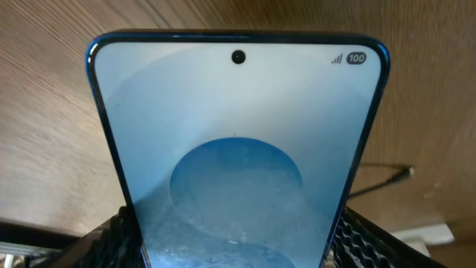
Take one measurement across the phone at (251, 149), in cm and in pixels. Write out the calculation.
True span: about 7.5 cm
Edges: (110, 149), (363, 149)
Apparent span = 363 - 110 = 253 px
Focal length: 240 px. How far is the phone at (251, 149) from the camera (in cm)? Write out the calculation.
Distance = focal length * true span / apparent span = 240 * 7.5 / 253 = 7.1 cm
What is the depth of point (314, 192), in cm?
7.9
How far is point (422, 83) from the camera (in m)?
0.153
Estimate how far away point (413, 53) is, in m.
0.133
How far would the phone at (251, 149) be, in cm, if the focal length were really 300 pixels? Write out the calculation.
Distance = focal length * true span / apparent span = 300 * 7.5 / 253 = 8.9 cm
